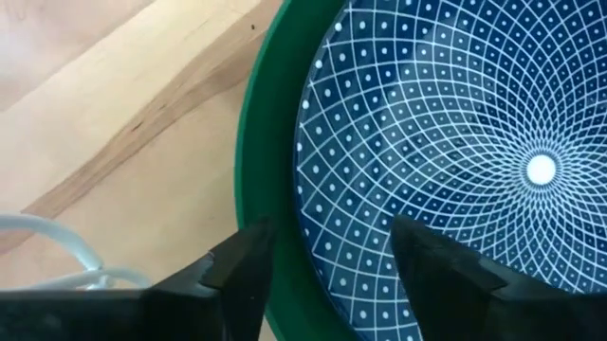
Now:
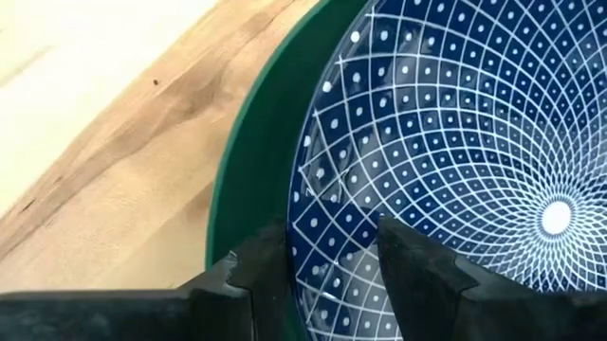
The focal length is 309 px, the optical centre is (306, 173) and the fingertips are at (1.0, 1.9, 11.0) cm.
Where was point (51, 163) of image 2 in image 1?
[159, 91]
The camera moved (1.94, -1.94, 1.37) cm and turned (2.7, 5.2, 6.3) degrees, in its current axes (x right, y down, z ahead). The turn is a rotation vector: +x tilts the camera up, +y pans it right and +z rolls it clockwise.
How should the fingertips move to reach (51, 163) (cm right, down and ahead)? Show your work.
Same point in image 1: (159, 91)
Lens distortion: small
With the camera's turn undone = (159, 91) rotated by (-2.7, -5.2, -6.3) degrees = (117, 121)
Disparity in x = 117 - 51 = 66 px
Pixels from centre = 117 - 306 = -189 px
Depth = (focal length * move right - pixels from centre * move ahead) / disparity = (309 * 1.94 - (-189) * 1.37) / 66 = (599.46 - (-258.93)) / 66 = 858.39 / 66 = 13.0 cm
Right of the camera ~ -10.9 cm
Down from the camera ~ -0.4 cm
Offset = (right, down, depth) - fingertips = (-10.9, -0.4, 13.0) - (1.0, 1.9, 11.0) = (-11.9, -2.3, 2.0) cm
Would the fingertips close on that exact spot? no
